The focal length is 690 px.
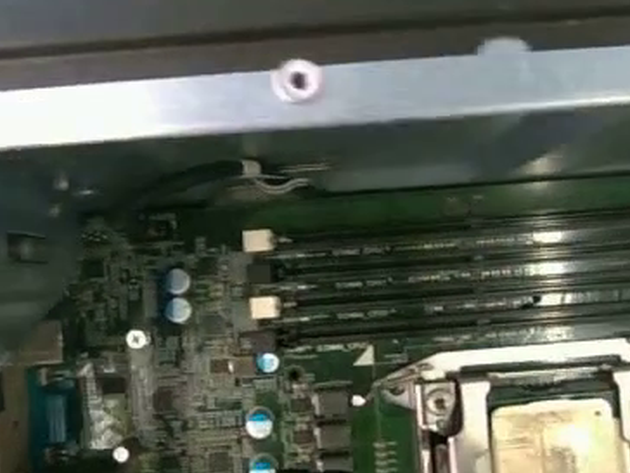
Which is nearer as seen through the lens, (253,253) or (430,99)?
(430,99)

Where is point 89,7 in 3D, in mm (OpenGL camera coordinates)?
(-25, 25, -74)

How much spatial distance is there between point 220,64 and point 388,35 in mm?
19

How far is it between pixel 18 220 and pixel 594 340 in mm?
179

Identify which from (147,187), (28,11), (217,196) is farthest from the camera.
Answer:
(217,196)

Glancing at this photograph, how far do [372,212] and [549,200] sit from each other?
0.189 feet

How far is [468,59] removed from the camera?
3.04 inches

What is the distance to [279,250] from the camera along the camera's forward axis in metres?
0.22

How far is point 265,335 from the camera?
0.700ft

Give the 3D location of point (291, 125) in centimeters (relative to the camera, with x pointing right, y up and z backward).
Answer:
(-0.3, 1.2, -7.6)

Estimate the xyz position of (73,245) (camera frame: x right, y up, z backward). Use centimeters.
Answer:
(-6.2, -0.2, -17.4)

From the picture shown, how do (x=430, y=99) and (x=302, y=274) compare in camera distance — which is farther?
(x=302, y=274)

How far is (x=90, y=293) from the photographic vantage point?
21.8cm

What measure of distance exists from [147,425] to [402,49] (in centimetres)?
17.4

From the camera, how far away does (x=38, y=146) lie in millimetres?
76

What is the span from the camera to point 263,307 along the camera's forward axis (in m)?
0.20

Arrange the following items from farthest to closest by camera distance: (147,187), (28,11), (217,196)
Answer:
(217,196)
(147,187)
(28,11)

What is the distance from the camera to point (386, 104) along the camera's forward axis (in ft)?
0.25

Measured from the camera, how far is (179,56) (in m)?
0.07

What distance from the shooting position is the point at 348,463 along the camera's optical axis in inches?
8.58

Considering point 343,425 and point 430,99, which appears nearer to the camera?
point 430,99

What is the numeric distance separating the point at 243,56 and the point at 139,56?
11mm
